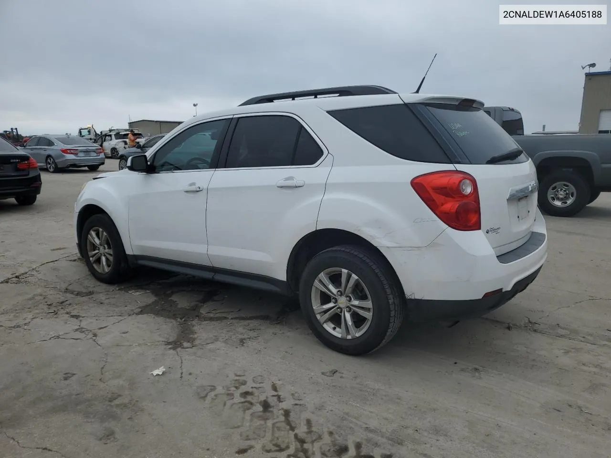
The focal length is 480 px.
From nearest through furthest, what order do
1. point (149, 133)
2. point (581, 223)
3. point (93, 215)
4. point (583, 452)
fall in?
1. point (583, 452)
2. point (93, 215)
3. point (581, 223)
4. point (149, 133)

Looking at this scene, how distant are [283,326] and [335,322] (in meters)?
0.66

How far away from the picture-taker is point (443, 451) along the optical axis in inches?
95.4

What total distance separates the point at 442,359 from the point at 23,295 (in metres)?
4.05

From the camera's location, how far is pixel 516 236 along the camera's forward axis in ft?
10.8

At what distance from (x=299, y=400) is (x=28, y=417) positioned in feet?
5.07

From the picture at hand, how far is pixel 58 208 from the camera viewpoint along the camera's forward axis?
10297mm

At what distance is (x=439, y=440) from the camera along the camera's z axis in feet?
8.25

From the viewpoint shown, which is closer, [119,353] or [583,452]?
[583,452]

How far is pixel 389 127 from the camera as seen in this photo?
3244mm

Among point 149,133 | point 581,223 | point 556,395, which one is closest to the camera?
point 556,395

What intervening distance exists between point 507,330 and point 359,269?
61.2 inches

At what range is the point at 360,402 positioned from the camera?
2.87 meters

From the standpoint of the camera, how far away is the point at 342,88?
3.72 meters

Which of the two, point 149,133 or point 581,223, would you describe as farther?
point 149,133

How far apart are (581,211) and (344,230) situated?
26.7 feet

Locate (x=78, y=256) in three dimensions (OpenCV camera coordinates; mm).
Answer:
(-2967, 358, 6289)

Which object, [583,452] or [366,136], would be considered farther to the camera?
[366,136]

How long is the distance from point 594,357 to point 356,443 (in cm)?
201

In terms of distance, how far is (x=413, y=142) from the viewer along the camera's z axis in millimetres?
3123

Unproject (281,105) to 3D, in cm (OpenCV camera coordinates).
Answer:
(-19, -98, 380)

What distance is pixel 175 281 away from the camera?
5.25m

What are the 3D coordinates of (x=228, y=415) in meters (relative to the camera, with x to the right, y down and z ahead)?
(-0.44, 1.06, 2.74)
